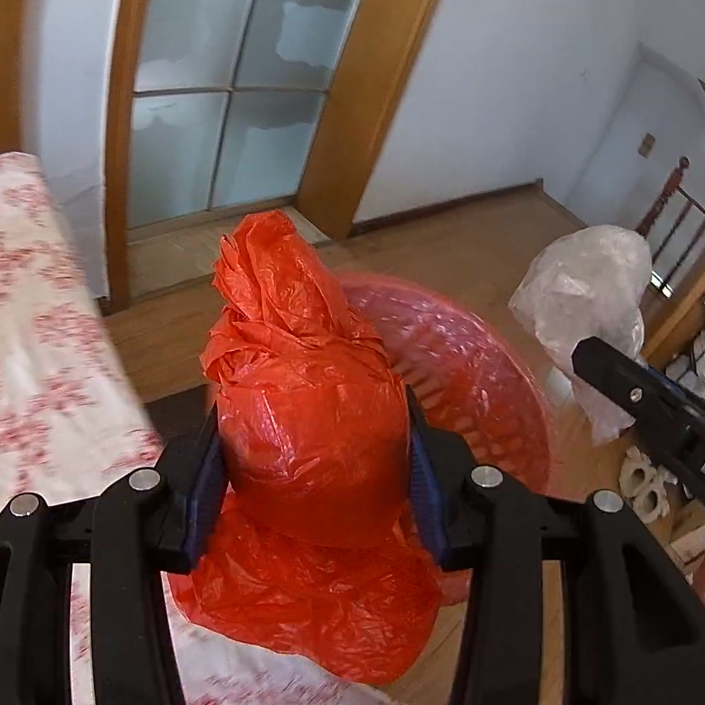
* **grip width for the orange-red plastic bag at (309,398):** 5 cm
* **the orange-red plastic bag at (309,398) camera depth:** 9 cm
